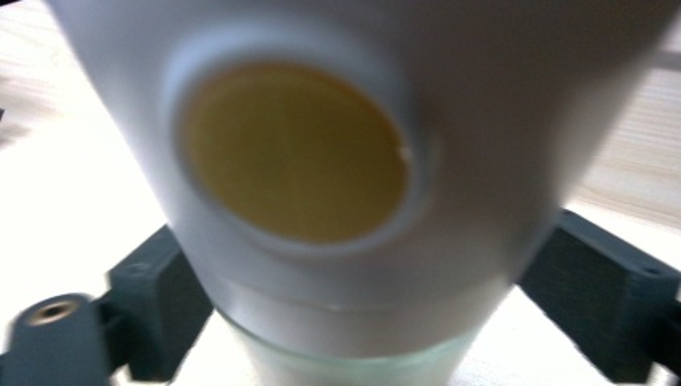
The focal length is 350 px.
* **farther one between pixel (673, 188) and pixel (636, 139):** pixel (636, 139)
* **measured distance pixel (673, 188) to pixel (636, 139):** 5.4 cm
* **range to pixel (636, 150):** 24.6 cm
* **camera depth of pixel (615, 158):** 24.1 cm
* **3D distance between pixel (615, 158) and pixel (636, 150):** 2.1 cm
